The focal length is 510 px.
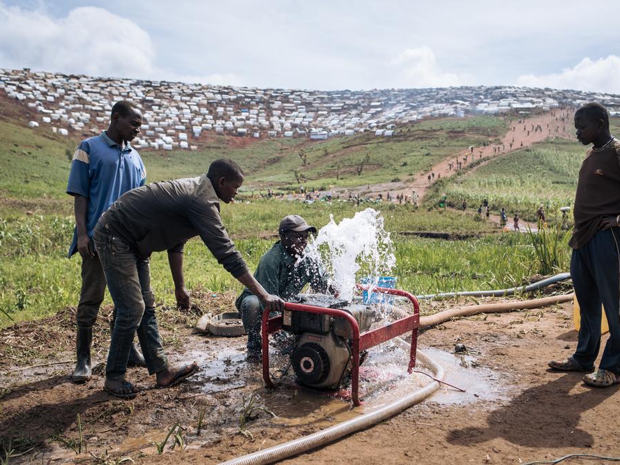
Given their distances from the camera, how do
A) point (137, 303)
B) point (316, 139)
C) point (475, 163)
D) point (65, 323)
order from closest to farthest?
point (137, 303)
point (65, 323)
point (475, 163)
point (316, 139)

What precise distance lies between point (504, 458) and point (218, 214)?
2.47 meters

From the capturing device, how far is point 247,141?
223 ft

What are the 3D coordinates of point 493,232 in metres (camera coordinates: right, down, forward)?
(7.06, 0.00, 19.36)

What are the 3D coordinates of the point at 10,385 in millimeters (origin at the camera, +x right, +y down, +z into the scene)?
(-2451, 1258, 4224)

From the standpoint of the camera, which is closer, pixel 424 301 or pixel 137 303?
pixel 137 303

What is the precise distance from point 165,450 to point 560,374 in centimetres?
320

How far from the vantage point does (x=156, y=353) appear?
4111 millimetres

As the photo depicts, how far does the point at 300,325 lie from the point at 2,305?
15.9 ft

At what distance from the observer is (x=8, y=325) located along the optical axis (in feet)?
19.6

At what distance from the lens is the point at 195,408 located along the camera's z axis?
3793 millimetres

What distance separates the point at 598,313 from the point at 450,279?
14.4 ft

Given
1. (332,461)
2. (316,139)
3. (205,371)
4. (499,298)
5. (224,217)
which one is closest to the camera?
(332,461)

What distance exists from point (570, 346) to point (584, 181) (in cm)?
185

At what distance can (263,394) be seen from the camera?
4.01 m

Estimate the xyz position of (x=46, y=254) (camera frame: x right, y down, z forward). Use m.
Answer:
(-5.57, 0.46, 10.88)

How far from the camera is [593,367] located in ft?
14.0

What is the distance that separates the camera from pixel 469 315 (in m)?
6.14

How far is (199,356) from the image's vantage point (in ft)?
16.6

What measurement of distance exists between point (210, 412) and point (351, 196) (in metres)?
28.3

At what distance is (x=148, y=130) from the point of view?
67694 mm

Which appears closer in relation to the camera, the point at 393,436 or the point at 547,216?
the point at 393,436

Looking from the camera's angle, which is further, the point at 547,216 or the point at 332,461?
the point at 547,216
